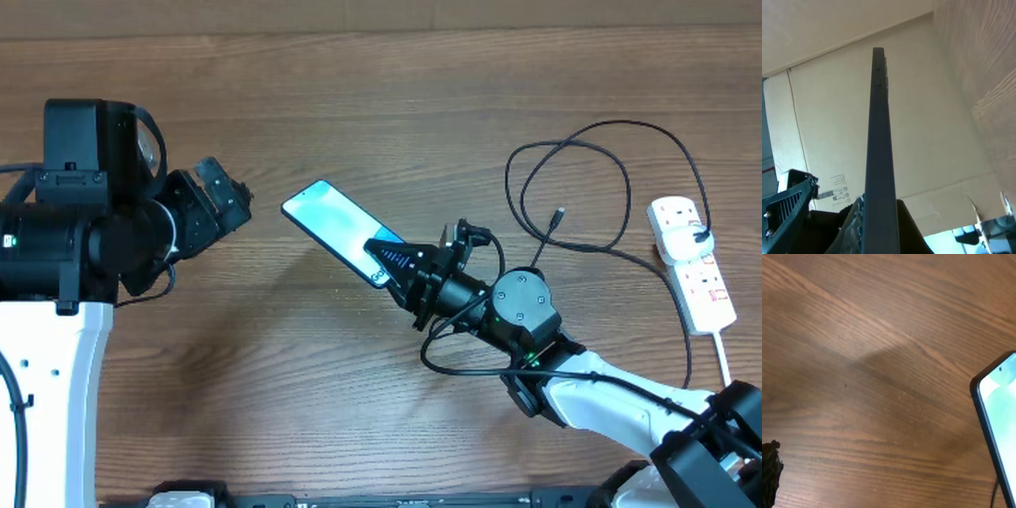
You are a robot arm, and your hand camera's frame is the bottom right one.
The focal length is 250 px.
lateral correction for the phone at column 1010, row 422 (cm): right: 8.9
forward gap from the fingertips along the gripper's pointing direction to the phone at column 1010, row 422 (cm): 9.2
